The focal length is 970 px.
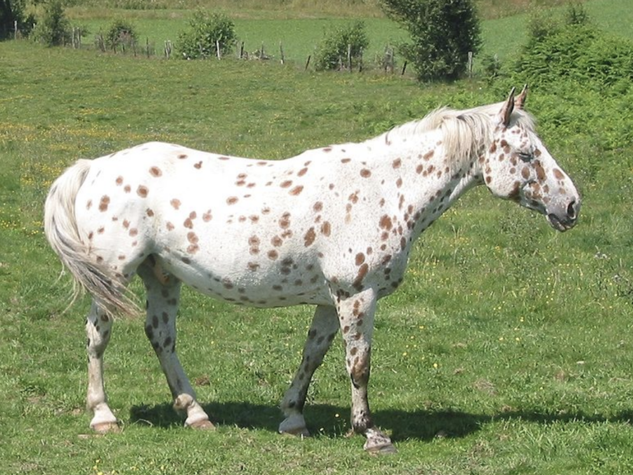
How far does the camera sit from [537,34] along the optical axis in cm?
4077

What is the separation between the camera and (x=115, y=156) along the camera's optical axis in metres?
8.90

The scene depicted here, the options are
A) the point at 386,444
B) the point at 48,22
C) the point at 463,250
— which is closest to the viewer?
the point at 386,444

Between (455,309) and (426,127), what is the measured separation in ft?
16.3

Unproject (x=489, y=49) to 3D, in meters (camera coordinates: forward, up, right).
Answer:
(55.65, 10.79, 9.97)

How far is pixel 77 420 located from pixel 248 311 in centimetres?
441

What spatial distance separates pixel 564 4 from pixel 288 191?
6469cm

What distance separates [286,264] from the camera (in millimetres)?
8281

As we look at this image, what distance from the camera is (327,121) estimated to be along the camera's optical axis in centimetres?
3388

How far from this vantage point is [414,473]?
744 centimetres

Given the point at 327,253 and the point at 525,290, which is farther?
the point at 525,290

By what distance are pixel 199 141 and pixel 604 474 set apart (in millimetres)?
23965

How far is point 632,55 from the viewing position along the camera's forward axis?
33.6m

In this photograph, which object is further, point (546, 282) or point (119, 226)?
point (546, 282)

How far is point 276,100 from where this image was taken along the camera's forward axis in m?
39.8

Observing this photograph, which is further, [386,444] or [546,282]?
[546,282]

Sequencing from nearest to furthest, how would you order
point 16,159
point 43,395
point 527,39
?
point 43,395 < point 16,159 < point 527,39

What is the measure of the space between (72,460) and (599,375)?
563 cm

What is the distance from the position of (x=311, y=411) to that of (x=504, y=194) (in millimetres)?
2862

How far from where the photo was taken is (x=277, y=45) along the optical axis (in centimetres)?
6462

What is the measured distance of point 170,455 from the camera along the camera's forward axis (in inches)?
307

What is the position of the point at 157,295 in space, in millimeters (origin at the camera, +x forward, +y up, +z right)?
(9043, -542, -1485)

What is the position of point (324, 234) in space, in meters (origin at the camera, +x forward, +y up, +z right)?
(8.22, 0.02, 0.07)
